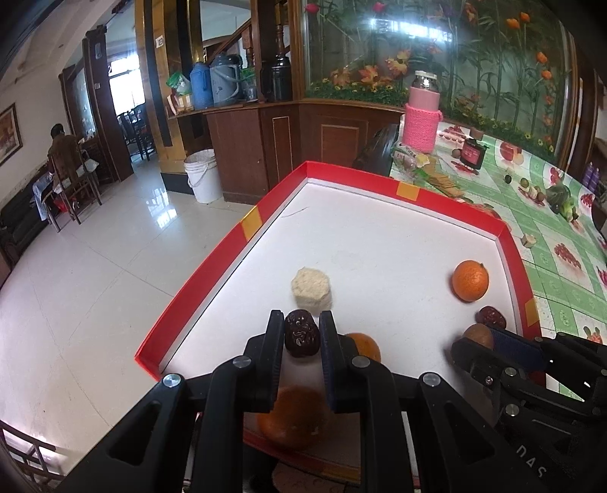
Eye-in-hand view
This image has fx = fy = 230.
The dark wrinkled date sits 11 centimetres from the camera.
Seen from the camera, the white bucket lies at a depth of 157 centimetres.
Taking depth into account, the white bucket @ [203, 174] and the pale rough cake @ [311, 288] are 174 centimetres apart.
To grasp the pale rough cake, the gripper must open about 2 centimetres.
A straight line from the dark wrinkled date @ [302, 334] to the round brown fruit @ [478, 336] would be 11 centimetres long.
